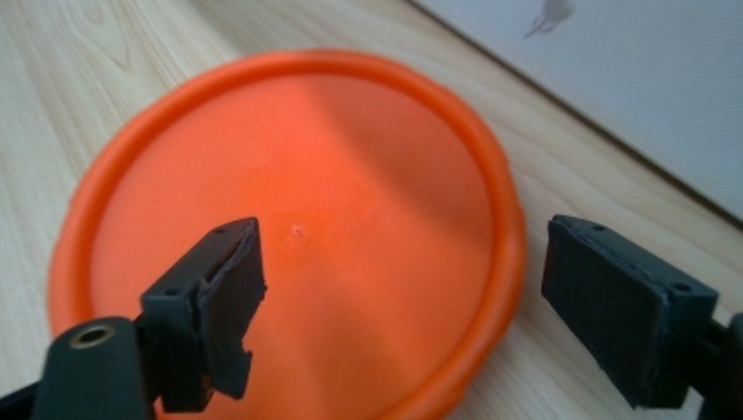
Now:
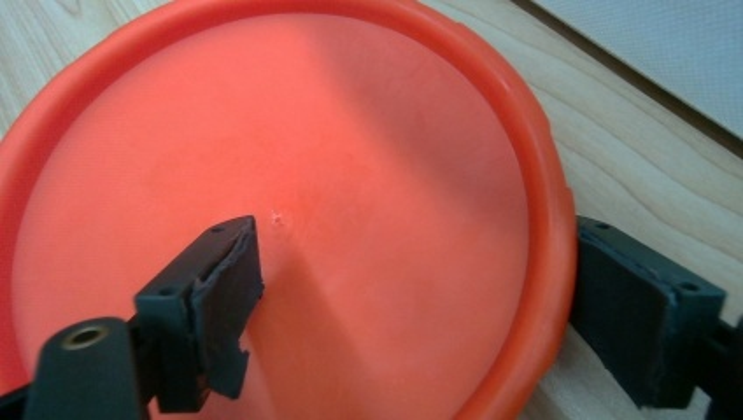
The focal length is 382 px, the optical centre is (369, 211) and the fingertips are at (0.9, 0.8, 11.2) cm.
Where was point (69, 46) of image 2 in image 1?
[120, 93]
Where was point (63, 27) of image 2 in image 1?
[116, 78]
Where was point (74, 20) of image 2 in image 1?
[125, 72]
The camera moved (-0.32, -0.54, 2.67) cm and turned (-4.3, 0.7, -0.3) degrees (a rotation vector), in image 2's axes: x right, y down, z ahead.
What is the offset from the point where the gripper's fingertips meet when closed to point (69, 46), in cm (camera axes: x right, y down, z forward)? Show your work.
Match in image 1: (120, 93)
Lens distortion: small
With the camera's turn undone = (120, 93) rotated by (4.3, -0.7, 0.3) degrees = (107, 58)
Shift in x = 107 - 69 = 38 px
Pixels from centre = 107 - 369 = -262 px
Depth = (focal length * move right - pixels from centre * move ahead) / shift = (382 * (-0.32) - (-262) * 2.67) / 38 = (-122.24 - (-699.54)) / 38 = 577.3 / 38 = 15.2 cm
Right of the camera ≈ -12.1 cm
Down from the camera ≈ -6.7 cm
Offset = (right, down, depth) - fingertips = (-12.1, -6.7, 15.2) - (0.9, 0.8, 11.2) = (-13.0, -7.5, 4.0) cm
Between the fingers? no
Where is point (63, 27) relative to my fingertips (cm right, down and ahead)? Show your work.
Match in image 1: (116, 78)
Lens distortion: small
With the camera's turn undone = (116, 78) rotated by (4.3, -0.7, 0.3) degrees = (102, 42)
Shift in x = 102 - 63 = 39 px
Pixels from centre = 102 - 369 = -267 px
Depth = (focal length * move right - pixels from centre * move ahead) / shift = (382 * (-0.32) - (-267) * 2.67) / 39 = (-122.24 - (-712.89)) / 39 = 590.65 / 39 = 15.1 cm
Right of the camera = (x - centre x) * depth / focal length = (63 - 369) * 15.1 / 382 = -12.1 cm
Down from the camera = (y - centre y) * depth / focal length = (27 - 211) * 15.1 / 382 = -7.3 cm
Offset = (right, down, depth) - fingertips = (-12.1, -7.3, 15.1) - (0.9, 0.8, 11.2) = (-13.0, -8.1, 3.9) cm
Between the fingers? no
